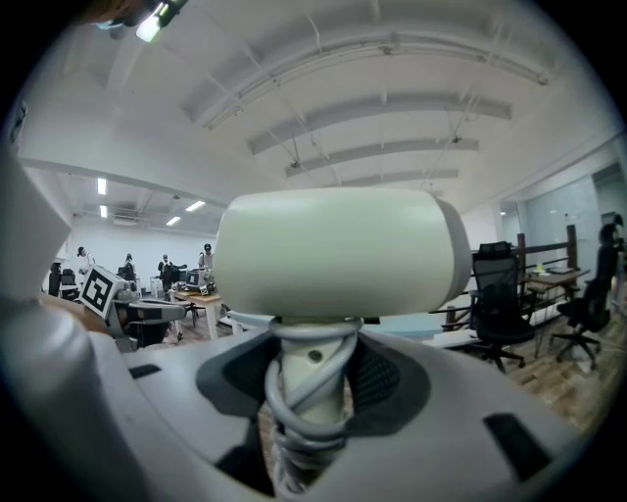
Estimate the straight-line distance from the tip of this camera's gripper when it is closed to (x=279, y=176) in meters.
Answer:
4.949

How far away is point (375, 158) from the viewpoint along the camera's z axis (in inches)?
148.40

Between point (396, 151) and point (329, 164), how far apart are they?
1.891 meters

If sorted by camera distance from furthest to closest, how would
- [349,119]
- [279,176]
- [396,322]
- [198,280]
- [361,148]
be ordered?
[279,176] → [361,148] → [349,119] → [198,280] → [396,322]

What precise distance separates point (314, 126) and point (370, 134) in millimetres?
1502

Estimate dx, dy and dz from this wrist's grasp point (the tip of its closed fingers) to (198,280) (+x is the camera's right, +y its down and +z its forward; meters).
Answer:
(-1.449, 0.290, 1.452)

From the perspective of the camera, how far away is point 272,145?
2.782 metres

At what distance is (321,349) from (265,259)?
0.184ft

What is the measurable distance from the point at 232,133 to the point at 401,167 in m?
4.923

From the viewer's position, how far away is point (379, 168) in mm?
4272

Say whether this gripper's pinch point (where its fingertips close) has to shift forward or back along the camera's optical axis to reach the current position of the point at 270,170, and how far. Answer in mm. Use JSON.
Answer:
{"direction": "forward", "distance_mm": 3696}

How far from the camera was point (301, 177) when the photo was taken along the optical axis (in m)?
4.689

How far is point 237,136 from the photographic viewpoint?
98.43 inches

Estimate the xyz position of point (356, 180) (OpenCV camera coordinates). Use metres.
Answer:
(1.550, -2.724, 5.113)

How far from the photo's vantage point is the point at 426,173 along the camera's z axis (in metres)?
4.169

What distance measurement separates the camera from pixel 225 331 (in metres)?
2.100

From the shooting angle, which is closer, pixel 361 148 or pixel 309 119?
pixel 309 119

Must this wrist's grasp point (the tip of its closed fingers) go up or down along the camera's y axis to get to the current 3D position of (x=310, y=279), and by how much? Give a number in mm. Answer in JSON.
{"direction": "up", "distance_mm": 42}

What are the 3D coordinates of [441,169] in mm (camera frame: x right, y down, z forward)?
(4384, -2926, 3774)

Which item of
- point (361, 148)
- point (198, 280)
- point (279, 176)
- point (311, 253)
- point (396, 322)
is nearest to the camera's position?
point (311, 253)

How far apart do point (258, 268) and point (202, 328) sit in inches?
122.17

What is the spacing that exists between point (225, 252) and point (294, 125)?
3.578 meters

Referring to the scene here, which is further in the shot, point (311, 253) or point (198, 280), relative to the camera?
point (198, 280)

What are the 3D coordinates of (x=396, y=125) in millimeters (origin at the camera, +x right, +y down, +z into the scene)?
(1855, -2927, 2480)

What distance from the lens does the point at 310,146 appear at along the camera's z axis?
10.702 ft

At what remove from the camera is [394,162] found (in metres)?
3.878

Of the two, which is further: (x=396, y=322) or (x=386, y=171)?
(x=386, y=171)
